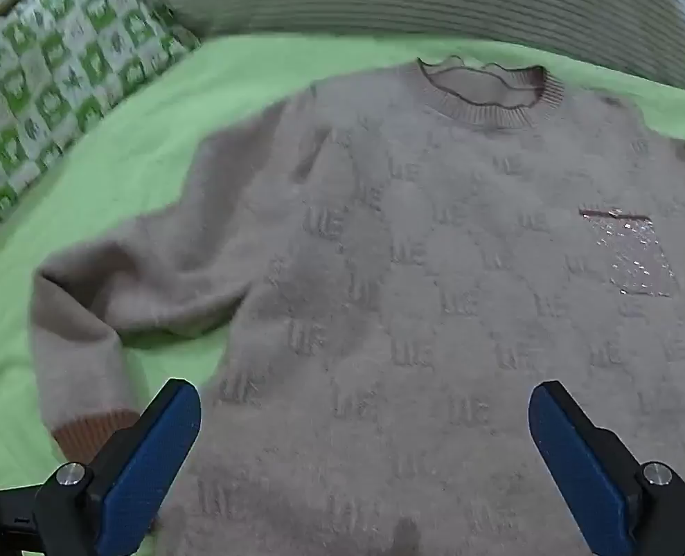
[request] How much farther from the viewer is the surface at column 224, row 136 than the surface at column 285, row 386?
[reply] 11.7cm.
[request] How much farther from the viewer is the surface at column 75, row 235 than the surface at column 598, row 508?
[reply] 33.5cm.
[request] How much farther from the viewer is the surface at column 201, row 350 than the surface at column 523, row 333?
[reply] 4.2cm.
